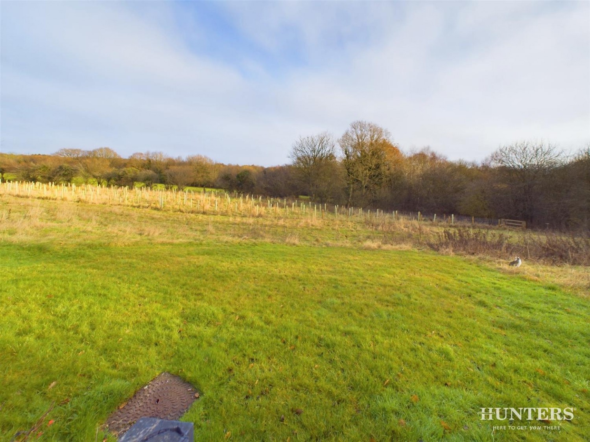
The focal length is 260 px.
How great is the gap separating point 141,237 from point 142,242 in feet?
4.68

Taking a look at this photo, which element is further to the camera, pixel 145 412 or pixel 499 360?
pixel 499 360

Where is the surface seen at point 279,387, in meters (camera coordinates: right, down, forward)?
(-0.16, 1.80, 2.82)

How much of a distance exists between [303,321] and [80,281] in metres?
4.76

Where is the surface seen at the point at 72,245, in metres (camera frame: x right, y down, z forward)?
(-7.56, 0.84, 8.91)

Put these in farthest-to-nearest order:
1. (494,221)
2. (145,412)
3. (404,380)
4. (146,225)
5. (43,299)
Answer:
(494,221) > (146,225) > (43,299) > (404,380) > (145,412)

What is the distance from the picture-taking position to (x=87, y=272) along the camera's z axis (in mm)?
6141

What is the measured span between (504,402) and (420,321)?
69.9 inches

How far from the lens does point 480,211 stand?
27.9 meters

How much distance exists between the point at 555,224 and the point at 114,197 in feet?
130

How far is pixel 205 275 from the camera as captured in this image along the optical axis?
648cm

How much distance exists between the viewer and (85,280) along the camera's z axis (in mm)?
5520

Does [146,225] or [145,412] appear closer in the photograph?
[145,412]

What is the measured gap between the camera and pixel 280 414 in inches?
97.9

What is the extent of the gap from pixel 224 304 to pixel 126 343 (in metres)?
1.69

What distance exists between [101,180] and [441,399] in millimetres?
47732

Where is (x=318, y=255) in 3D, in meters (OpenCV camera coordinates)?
(0.87, 1.30, 9.70)

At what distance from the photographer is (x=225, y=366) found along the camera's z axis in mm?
3125

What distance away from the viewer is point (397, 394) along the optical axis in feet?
9.10

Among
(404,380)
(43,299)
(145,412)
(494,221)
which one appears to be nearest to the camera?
(145,412)

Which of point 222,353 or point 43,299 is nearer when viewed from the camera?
point 222,353

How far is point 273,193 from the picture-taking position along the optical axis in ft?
141

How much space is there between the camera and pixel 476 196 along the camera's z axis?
28.1 meters
